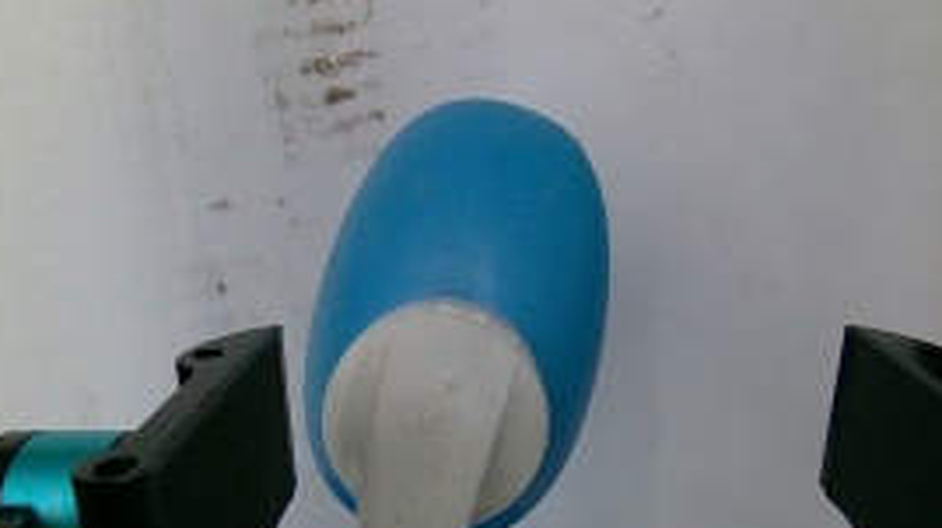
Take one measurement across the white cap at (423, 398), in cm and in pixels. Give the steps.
Real size ≈ 3.1 cm
Edges: (385, 321), (482, 515)
Size in the image = √((482 - 385)² + (515 - 321)²) = 217 px
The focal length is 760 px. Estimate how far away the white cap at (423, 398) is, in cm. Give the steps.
Depth = focal length · real size / size in the image = 760 · 3.1 / 217 = 10.9 cm
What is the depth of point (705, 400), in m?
0.305
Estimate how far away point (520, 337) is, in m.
0.118
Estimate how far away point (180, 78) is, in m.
0.280
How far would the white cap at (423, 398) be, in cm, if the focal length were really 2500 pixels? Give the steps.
Depth = focal length · real size / size in the image = 2500 · 3.1 / 217 = 35.7 cm
